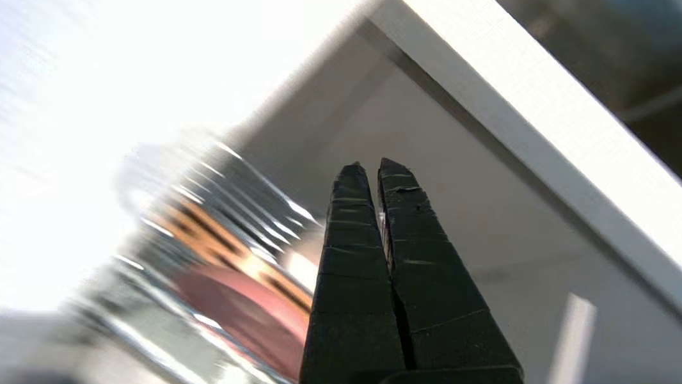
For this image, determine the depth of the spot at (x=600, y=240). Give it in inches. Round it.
17 in

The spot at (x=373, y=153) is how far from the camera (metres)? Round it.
0.54 m

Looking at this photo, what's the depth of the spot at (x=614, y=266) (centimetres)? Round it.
46 cm

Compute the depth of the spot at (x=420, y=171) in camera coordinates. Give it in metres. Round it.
0.52 m

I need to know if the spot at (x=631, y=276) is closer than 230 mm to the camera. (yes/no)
No

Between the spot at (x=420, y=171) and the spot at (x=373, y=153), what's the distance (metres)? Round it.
0.06 m

